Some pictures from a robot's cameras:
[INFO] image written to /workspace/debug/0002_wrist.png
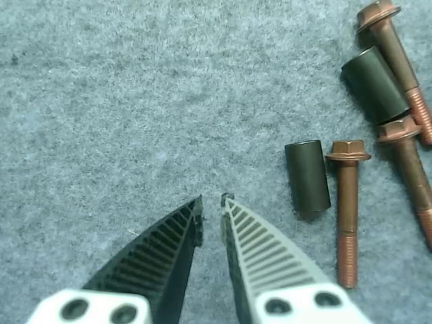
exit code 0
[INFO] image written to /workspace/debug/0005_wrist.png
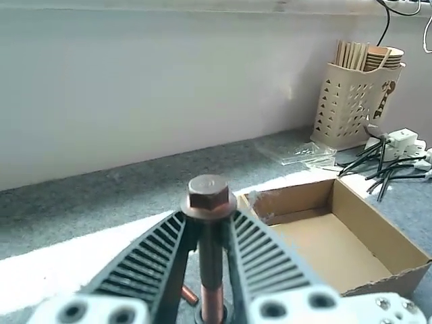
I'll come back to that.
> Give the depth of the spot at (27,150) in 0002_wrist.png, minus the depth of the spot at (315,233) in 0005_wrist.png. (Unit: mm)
-220 millimeters
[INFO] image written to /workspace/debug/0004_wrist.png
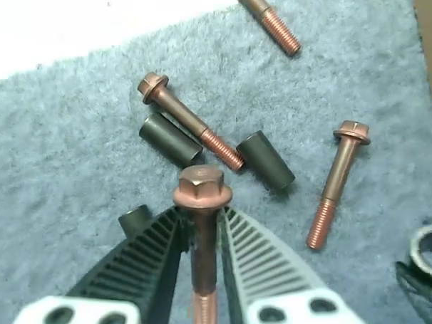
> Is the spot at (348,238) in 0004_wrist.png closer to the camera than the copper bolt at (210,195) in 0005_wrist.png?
No
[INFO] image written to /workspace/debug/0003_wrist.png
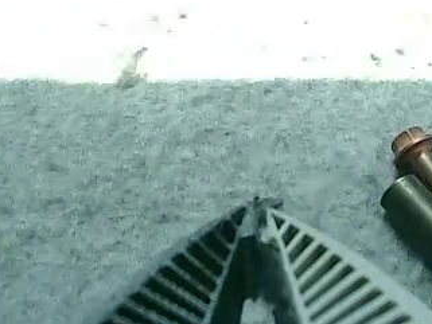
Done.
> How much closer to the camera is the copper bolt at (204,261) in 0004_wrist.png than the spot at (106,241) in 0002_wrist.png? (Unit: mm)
49 millimeters
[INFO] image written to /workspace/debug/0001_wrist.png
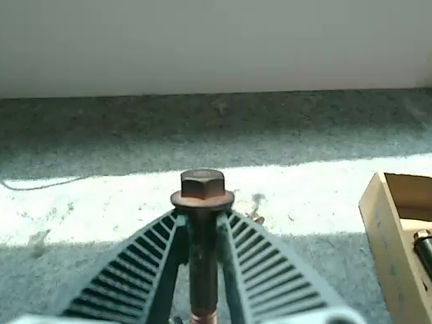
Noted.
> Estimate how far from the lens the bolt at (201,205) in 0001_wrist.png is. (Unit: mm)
118 millimeters
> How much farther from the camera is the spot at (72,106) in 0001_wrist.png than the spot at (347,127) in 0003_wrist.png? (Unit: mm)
195 millimeters
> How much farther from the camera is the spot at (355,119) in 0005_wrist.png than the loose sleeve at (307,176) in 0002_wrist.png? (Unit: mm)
447 millimeters
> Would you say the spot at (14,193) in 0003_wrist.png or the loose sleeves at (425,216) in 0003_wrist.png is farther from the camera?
The spot at (14,193) in 0003_wrist.png
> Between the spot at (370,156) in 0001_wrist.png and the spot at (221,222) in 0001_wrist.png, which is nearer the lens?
The spot at (221,222) in 0001_wrist.png
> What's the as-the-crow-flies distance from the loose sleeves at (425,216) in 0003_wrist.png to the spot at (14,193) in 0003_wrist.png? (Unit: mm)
165 millimeters
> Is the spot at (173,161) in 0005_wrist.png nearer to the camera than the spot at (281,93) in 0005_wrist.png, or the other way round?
The spot at (173,161) in 0005_wrist.png
